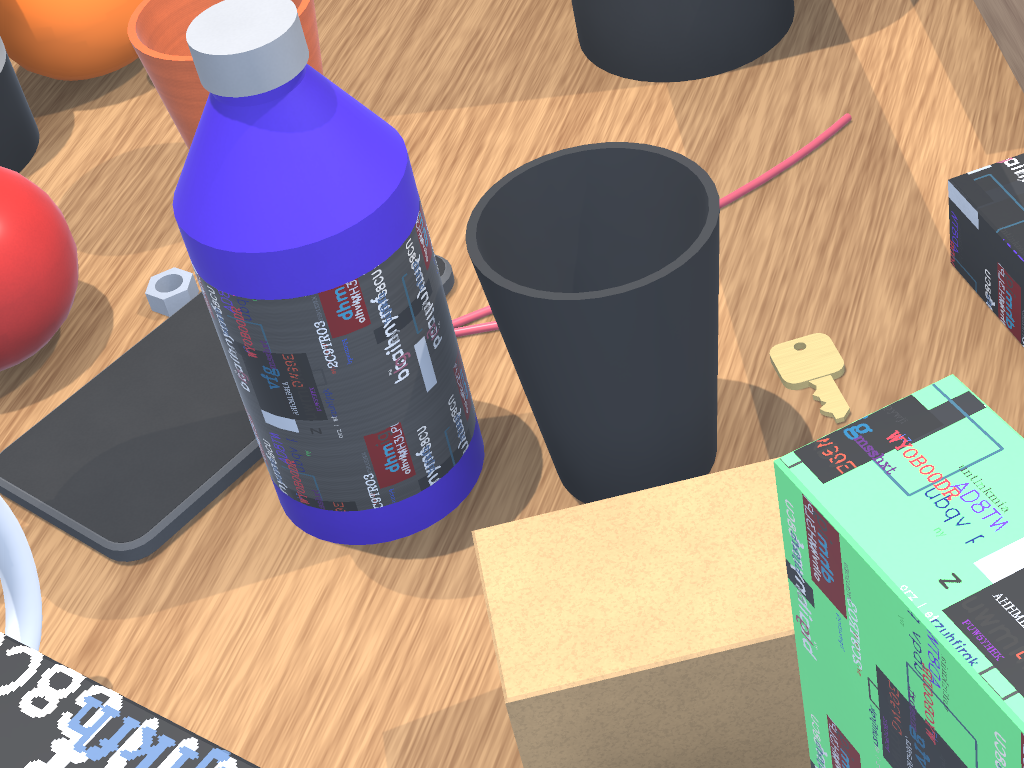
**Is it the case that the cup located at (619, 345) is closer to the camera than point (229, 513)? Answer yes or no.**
Yes

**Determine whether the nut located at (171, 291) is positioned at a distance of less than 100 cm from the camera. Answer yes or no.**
Yes

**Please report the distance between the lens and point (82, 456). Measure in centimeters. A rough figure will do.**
62

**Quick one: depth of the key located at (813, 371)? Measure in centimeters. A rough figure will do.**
60

